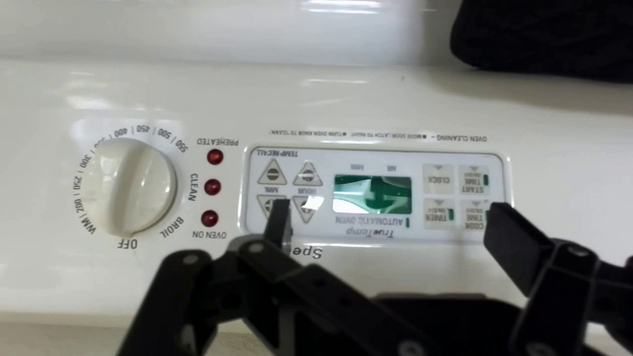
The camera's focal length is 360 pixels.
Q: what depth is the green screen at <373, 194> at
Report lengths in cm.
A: From the viewpoint of this photo, the green screen at <373, 194> is 20.6 cm away.
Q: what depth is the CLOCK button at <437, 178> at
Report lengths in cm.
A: From the viewpoint of this photo, the CLOCK button at <437, 178> is 20.7 cm away.
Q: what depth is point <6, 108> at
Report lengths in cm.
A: From the viewpoint of this photo, point <6, 108> is 21.7 cm away.
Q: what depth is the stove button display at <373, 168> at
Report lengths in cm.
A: From the viewpoint of this photo, the stove button display at <373, 168> is 20.8 cm away.
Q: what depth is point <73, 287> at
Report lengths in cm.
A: From the viewpoint of this photo, point <73, 287> is 19.8 cm away.
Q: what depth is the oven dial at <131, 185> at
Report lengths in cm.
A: From the viewpoint of this photo, the oven dial at <131, 185> is 19.2 cm away.
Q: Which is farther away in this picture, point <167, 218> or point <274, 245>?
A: Of the pair point <167, 218> and point <274, 245>, the one farther out is point <167, 218>.
